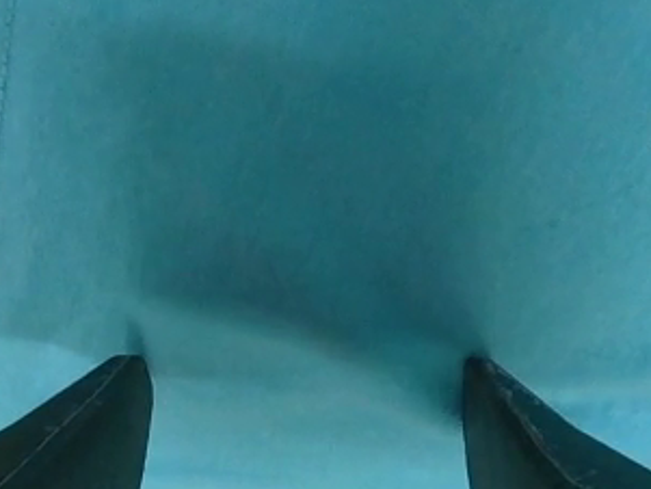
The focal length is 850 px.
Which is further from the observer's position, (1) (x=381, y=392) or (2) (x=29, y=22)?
(1) (x=381, y=392)

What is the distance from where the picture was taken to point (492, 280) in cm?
13.4

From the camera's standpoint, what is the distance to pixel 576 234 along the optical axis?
12.6 cm

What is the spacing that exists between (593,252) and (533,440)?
39mm

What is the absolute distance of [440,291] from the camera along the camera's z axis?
0.136 meters

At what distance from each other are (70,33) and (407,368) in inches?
3.08

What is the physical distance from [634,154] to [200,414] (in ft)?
0.306

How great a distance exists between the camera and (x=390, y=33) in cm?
10.8

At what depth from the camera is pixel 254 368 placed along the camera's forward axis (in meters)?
0.152

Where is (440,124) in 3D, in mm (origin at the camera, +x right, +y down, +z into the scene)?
(16, -17, 116)

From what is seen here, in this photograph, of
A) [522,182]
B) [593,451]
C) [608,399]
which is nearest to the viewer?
[593,451]

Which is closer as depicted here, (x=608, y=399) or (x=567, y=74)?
(x=567, y=74)

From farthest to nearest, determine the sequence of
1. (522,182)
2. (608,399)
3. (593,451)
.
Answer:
(608,399) > (522,182) > (593,451)

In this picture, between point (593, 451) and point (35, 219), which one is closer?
point (593, 451)

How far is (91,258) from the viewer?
0.457 feet

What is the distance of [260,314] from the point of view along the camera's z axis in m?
0.143

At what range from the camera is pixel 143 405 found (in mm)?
143

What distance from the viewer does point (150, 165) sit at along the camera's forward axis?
0.411 ft

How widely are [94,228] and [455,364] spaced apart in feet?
0.213

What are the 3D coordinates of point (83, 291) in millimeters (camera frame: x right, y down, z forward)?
(-41, 8, 145)

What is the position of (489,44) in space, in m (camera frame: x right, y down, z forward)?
(0.021, -0.026, 0.108)

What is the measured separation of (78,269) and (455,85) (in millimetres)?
70

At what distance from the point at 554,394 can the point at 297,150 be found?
2.58 inches
